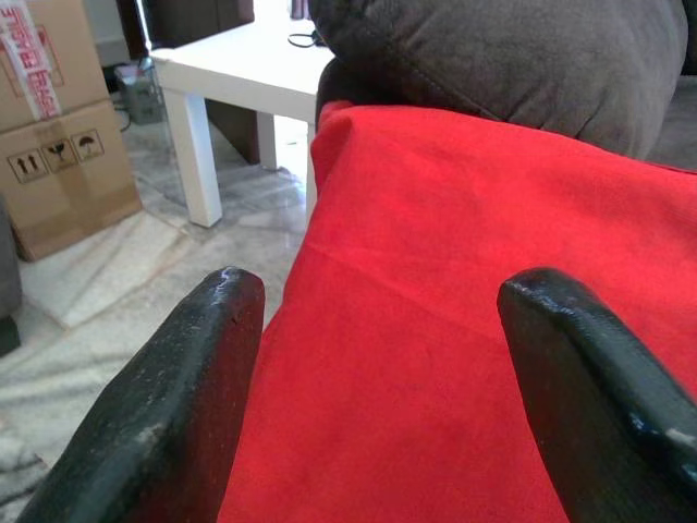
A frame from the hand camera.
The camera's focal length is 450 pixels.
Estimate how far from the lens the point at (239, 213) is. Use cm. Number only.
97.2
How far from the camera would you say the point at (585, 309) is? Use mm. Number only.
76
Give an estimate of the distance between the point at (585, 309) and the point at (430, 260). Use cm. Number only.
17.6
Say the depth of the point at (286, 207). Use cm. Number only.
99.7
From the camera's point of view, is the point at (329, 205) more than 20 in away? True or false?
false
